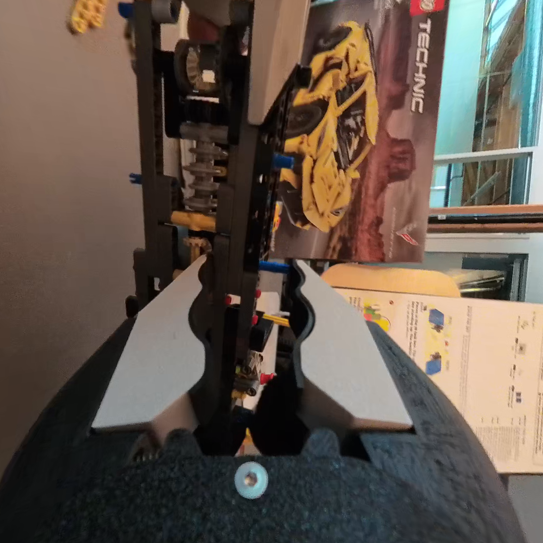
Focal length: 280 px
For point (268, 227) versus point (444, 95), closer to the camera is point (268, 227).
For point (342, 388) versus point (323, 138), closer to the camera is point (342, 388).
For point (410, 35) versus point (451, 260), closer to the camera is point (410, 35).
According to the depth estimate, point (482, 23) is 3722 millimeters from the camera.
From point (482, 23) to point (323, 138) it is 4943 millimeters.
